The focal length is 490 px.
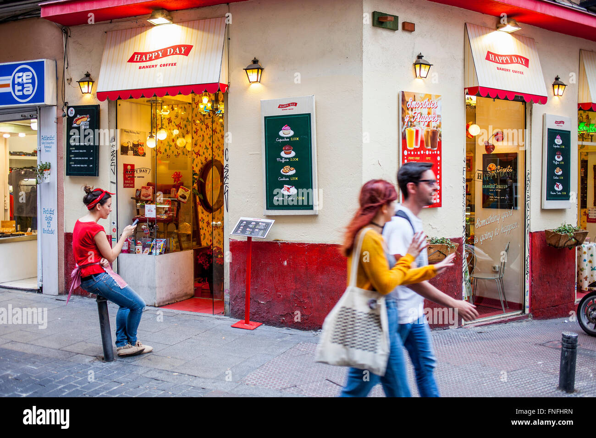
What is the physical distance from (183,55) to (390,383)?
621 cm

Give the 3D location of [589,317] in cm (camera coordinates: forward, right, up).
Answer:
(725, 431, -146)

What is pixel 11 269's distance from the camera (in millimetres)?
9938

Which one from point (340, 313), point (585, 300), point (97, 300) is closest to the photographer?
point (340, 313)

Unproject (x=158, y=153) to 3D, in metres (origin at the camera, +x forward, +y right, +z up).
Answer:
(9.11, -2.59, 1.22)

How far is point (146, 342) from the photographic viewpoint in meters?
6.46

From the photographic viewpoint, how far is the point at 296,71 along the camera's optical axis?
23.3 feet

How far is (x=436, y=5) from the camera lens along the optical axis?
23.7ft

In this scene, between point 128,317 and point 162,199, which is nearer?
point 128,317

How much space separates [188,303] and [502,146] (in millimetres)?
6110

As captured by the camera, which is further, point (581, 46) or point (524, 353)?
point (581, 46)

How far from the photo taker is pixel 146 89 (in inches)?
306

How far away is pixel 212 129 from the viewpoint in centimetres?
858

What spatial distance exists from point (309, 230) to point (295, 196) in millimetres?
531

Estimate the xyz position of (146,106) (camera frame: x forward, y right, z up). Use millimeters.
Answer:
(8984, -2778, 2072)

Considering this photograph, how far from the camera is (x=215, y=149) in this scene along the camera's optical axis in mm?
8625

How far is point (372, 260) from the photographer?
121 inches

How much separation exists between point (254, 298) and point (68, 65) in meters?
5.55

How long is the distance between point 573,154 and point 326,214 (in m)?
5.12

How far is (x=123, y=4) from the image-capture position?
7.61m

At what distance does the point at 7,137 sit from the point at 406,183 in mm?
9642

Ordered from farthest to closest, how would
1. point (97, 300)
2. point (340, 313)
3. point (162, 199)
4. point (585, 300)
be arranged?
point (162, 199) → point (585, 300) → point (97, 300) → point (340, 313)

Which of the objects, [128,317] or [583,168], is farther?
[583,168]
